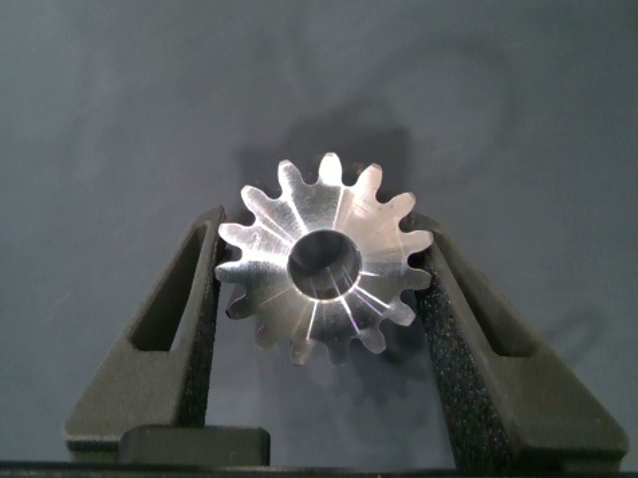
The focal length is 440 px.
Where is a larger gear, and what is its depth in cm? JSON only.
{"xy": [342, 297], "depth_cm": 9.8}
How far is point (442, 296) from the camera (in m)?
0.091
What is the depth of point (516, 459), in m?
0.064
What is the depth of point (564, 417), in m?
0.066
